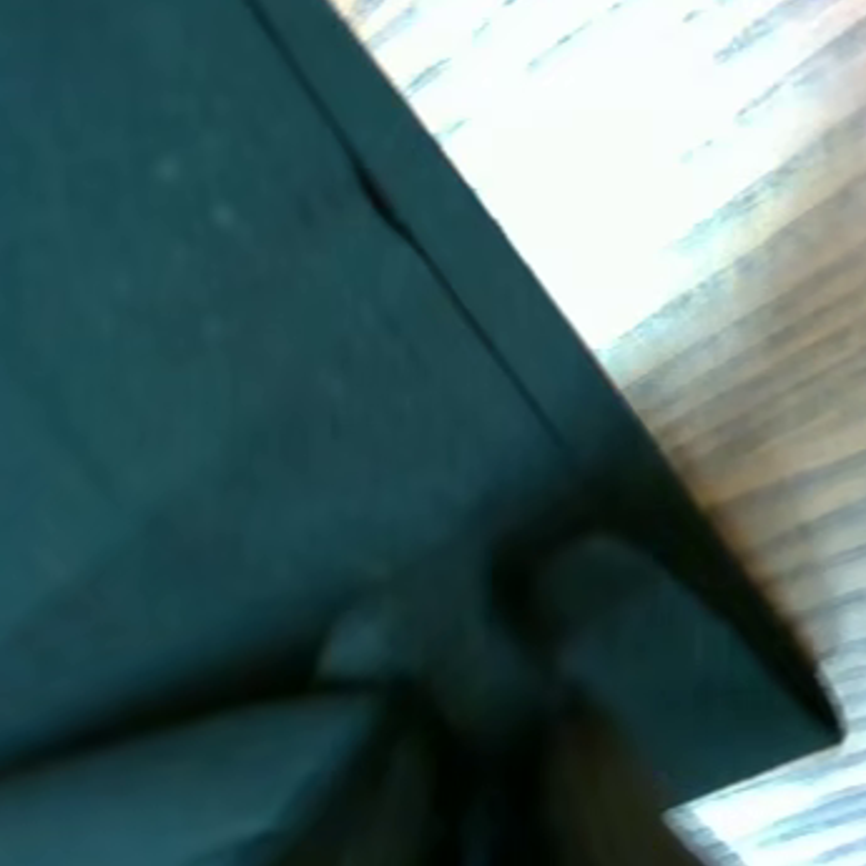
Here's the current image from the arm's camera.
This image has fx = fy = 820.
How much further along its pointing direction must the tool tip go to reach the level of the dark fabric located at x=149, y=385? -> 4.0 inches.
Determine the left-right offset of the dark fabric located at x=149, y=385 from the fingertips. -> Left by 3.1 inches.
